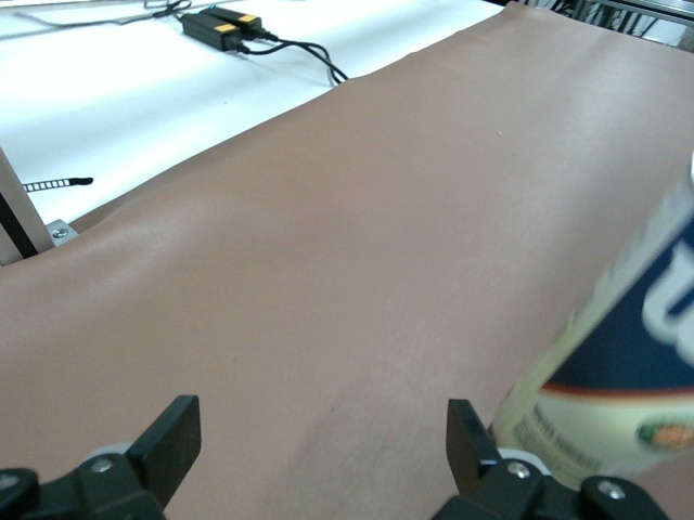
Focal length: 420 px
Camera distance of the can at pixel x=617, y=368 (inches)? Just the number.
7.1

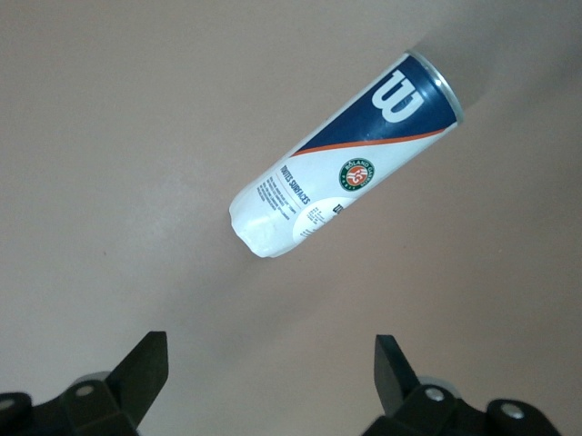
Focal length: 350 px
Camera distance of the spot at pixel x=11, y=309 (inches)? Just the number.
17.7

